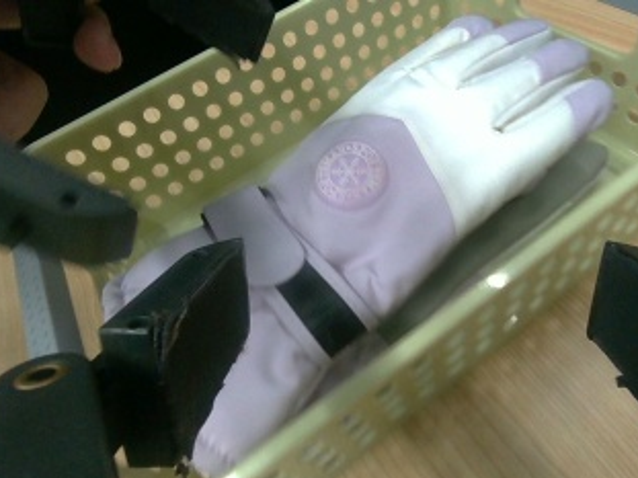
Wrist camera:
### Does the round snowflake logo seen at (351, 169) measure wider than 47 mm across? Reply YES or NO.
NO

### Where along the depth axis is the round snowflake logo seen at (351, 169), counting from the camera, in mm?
172

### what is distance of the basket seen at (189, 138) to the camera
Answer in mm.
253

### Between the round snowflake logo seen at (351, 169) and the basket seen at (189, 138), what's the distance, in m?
0.129

